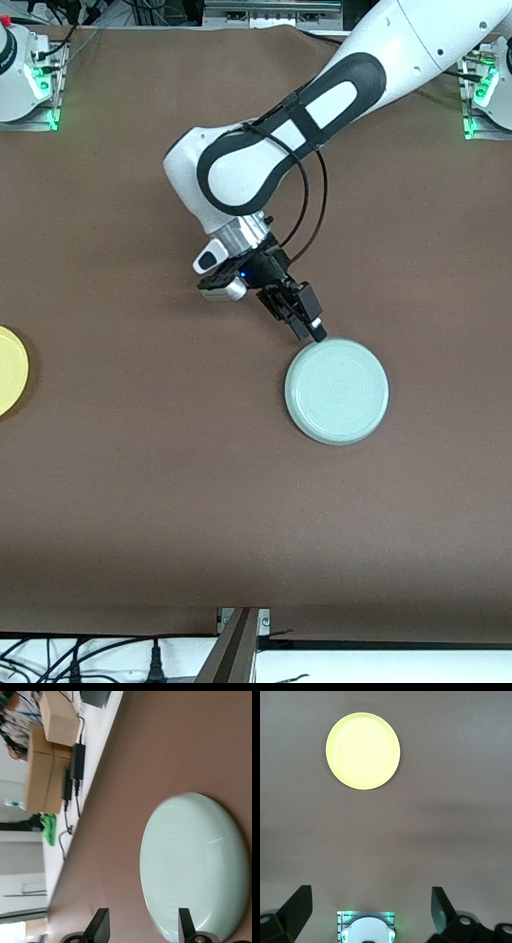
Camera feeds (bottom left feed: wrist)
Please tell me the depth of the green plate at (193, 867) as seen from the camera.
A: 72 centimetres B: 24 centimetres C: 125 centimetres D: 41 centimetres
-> B
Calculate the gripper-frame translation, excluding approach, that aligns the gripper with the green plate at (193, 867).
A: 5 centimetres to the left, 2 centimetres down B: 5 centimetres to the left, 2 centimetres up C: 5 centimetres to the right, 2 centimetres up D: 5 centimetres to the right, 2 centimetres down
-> C
